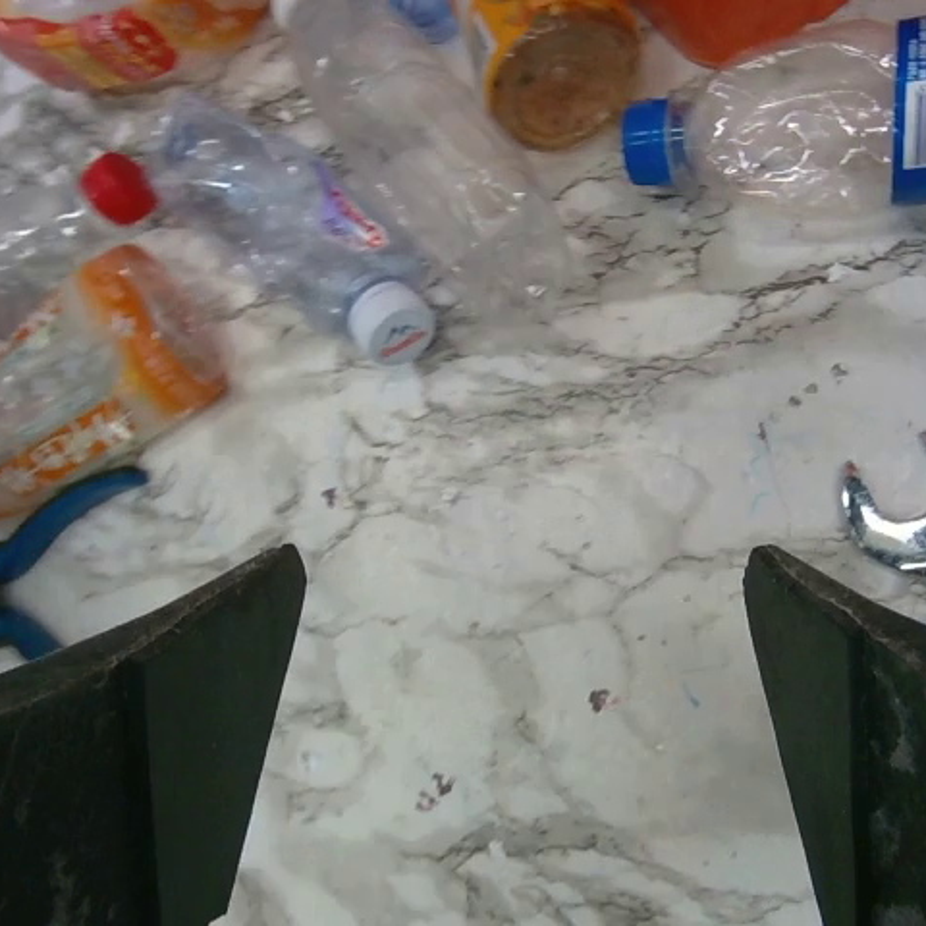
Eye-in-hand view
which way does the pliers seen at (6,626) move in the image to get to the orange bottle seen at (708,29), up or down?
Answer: Up.
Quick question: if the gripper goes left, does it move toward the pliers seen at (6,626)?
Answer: Yes.
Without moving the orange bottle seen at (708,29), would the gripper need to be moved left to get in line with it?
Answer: No.
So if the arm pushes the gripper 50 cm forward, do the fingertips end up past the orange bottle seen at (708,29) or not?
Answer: Yes.
